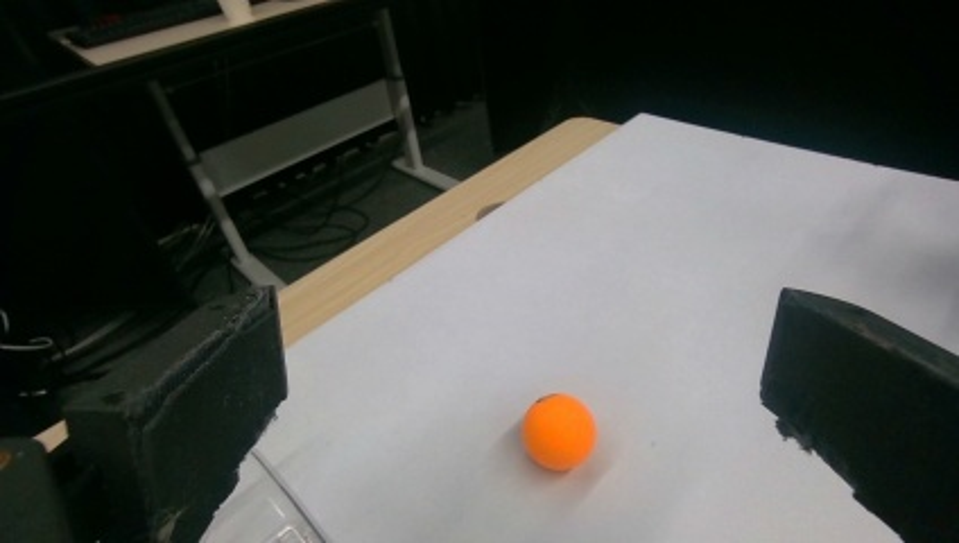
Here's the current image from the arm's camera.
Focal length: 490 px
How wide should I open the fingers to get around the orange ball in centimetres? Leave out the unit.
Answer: 3.9
